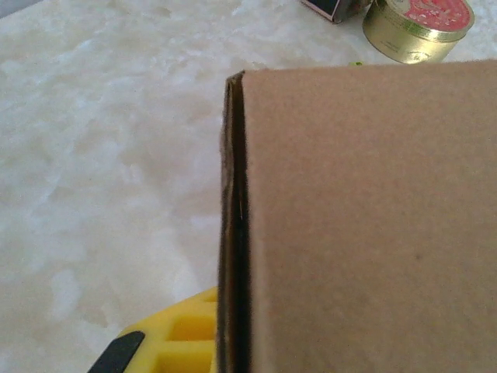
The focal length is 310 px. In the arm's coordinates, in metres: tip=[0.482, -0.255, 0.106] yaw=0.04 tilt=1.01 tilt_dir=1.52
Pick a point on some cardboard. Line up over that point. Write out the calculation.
Cardboard: pixel (358, 264)
Spot straight below the gripper: (245, 300)
Gap right in the image: about 0.007 m
Gap up in the image: about -0.007 m, after correcting for the viewing angle (in raw pixels, the point is above the landing spot)
Image right, in the arm's axes = (cos(yaw), sin(yaw)) = (cos(0.04), sin(0.04)) = (0.999, 0.040)
Image up, in the arm's axes = (-sin(yaw), cos(yaw)) = (-0.040, 0.999)
Move = gap right * image right + gap up * image up = 0.007 * (0.999, 0.040) + (-0.007) * (-0.040, 0.999) = (0.007, -0.007) m
Goal = tip + move = (0.482, -0.255) + (0.007, -0.007) = (0.489, -0.262) m
Distance to move = sqrt(0.007^2 + (-0.007)^2) = 0.010 m
Lined up before moving (within 0.02 m)? 0.010 < 0.02, so yes
